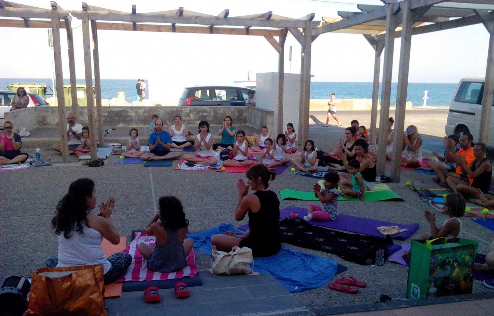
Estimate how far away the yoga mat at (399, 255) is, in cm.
478.1
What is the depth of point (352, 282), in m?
4.12
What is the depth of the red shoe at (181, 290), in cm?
372.3
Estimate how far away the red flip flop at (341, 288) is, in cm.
401.2
